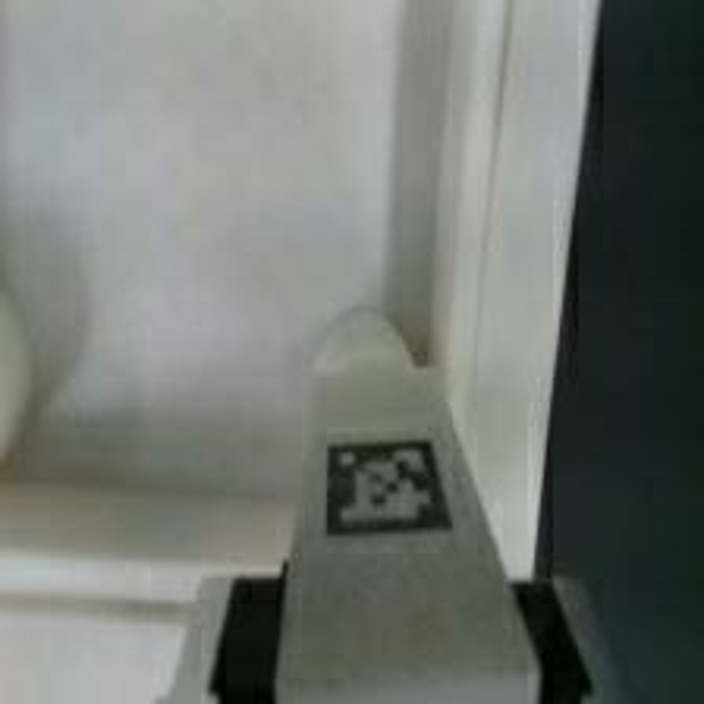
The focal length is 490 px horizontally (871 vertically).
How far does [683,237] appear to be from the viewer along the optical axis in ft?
0.512

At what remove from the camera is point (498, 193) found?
122mm

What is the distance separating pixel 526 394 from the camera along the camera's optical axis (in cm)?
12.9

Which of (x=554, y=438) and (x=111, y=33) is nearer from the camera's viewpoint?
(x=111, y=33)

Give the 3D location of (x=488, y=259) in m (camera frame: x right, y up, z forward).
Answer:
(0.033, 0.012, 0.124)

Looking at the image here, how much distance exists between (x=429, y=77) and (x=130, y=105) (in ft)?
0.278

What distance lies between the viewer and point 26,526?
0.134 m

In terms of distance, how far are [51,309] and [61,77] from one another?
0.123ft

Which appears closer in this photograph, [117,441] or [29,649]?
[29,649]

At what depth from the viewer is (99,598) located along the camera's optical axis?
5.15 inches

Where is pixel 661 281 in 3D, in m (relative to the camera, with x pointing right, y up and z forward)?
(0.096, 0.012, 0.157)

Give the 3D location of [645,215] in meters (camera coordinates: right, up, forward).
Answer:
(0.089, 0.023, 0.154)

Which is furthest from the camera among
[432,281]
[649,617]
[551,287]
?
[649,617]

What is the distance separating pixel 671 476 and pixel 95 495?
0.604 feet

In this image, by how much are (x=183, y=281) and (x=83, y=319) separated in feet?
0.099

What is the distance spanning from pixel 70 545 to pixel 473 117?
0.120 meters

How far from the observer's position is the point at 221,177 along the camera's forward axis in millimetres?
144

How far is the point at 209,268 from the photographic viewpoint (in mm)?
147

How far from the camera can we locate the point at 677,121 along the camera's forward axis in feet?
0.495

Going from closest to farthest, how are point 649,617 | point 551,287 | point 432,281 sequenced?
point 551,287 < point 432,281 < point 649,617

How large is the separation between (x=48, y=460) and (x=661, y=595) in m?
0.202

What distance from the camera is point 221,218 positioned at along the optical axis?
14.6 cm
